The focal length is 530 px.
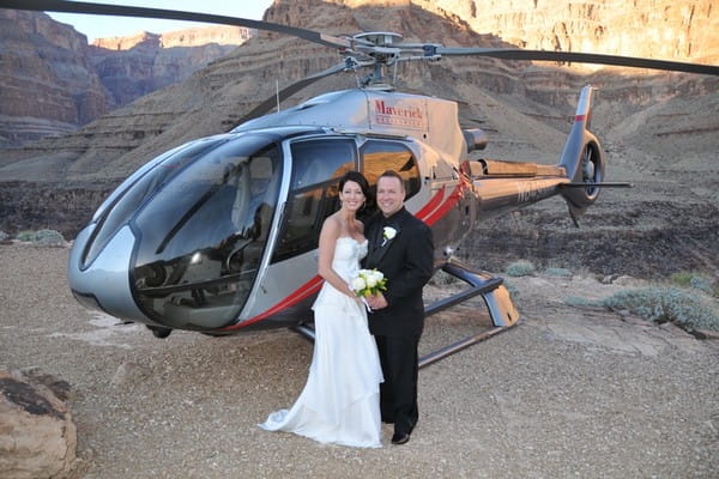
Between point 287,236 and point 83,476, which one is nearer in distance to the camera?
point 83,476

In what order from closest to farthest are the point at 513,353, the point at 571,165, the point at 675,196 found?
the point at 513,353
the point at 571,165
the point at 675,196

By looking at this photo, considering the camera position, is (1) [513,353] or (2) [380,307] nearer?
(2) [380,307]

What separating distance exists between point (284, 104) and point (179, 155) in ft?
210

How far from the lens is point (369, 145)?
4645mm

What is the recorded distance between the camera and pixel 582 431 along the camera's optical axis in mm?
3877

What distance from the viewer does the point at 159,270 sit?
346cm

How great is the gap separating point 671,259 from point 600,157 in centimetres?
2417

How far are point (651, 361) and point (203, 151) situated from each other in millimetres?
4797

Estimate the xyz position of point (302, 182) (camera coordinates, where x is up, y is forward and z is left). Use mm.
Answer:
(425, 3988, 425)

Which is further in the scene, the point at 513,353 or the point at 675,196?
the point at 675,196

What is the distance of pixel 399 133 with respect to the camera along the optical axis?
5355mm

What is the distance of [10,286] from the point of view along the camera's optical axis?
825cm

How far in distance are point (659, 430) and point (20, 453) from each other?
13.6 feet

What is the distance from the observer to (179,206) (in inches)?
142

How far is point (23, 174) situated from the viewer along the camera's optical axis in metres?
67.7

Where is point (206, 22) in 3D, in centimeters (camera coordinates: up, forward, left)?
(164, 403, 115)

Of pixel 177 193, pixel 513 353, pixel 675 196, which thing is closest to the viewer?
pixel 177 193

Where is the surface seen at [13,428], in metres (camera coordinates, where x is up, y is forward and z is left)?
(-0.99, 2.79, 1.81)

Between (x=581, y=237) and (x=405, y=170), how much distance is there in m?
29.2

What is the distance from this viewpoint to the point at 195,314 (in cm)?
365

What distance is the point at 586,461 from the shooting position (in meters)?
3.47

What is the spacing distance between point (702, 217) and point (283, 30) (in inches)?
1594
